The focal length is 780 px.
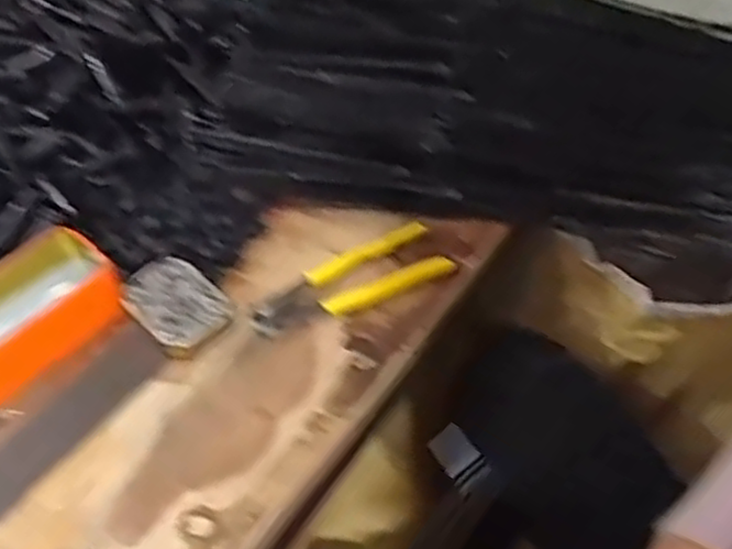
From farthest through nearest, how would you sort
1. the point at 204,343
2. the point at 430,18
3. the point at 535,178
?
the point at 430,18 → the point at 535,178 → the point at 204,343

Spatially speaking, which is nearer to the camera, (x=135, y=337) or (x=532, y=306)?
(x=135, y=337)

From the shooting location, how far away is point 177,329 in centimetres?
60.3

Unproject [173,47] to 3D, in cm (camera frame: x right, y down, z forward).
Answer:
(-19.1, -22.4, 77.0)

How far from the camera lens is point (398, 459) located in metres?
1.087

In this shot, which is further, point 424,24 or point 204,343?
point 424,24

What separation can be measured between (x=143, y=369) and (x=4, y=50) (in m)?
0.354

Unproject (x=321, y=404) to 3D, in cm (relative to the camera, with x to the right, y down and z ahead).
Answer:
(-3.2, 9.4, 56.5)

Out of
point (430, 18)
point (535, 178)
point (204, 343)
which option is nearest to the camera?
point (204, 343)

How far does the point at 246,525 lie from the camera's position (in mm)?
510

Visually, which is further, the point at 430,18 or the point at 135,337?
the point at 430,18

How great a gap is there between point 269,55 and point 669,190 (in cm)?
39.3

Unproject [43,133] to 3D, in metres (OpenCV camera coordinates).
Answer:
(-0.292, -0.127, 0.704)

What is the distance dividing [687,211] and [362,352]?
291 mm

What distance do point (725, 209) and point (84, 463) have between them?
0.533 m

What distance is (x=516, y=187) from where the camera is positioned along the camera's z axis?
667mm

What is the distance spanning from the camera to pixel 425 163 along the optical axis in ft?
2.236

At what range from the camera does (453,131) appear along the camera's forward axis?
2.239 feet

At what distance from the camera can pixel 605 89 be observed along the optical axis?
67.1cm

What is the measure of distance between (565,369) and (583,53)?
0.892ft

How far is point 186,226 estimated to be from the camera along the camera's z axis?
25.97 inches

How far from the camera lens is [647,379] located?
0.673 m

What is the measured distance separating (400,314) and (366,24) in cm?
31.2
